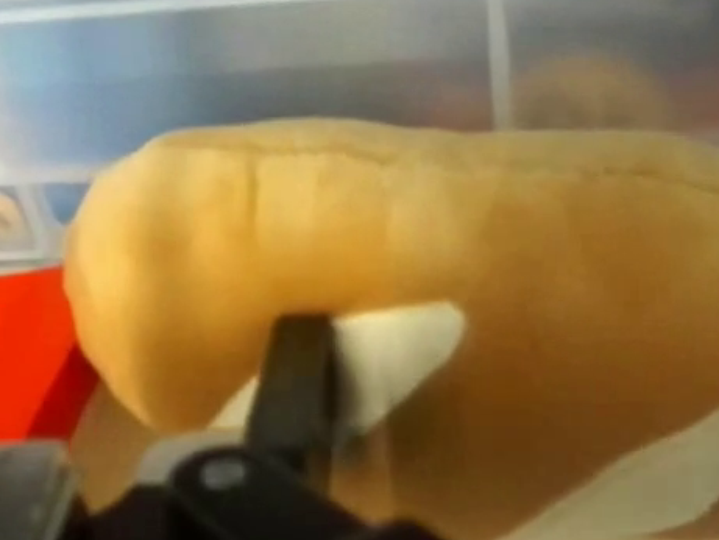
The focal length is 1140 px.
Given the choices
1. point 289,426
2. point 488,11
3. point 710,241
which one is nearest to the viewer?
point 289,426

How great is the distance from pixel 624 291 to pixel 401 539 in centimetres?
6.4

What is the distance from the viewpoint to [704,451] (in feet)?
0.51

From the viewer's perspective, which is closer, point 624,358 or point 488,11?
point 624,358

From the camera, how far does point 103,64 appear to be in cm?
19.2

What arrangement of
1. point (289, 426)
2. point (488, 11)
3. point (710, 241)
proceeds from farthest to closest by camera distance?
point (488, 11)
point (710, 241)
point (289, 426)

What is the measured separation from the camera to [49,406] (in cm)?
17.9

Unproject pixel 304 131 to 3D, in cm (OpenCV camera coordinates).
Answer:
(-0.7, -1.9, 15.8)

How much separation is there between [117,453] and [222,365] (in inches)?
1.58

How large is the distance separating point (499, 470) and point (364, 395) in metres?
0.02

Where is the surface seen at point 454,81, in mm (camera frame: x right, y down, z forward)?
(16, -31, 185)

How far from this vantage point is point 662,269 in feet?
0.49

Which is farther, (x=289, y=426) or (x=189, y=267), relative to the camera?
(x=189, y=267)

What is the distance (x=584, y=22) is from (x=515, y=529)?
0.08 meters

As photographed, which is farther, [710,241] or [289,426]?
[710,241]

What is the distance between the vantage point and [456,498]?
6.31 inches

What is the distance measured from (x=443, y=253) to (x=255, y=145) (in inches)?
1.19

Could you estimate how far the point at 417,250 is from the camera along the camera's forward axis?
5.89 inches

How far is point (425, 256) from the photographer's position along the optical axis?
5.89 inches

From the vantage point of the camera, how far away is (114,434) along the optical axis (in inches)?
7.48

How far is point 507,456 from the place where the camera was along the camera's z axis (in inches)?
6.18

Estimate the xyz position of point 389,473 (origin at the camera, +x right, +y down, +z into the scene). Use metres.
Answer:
(0.004, 0.028, 0.158)
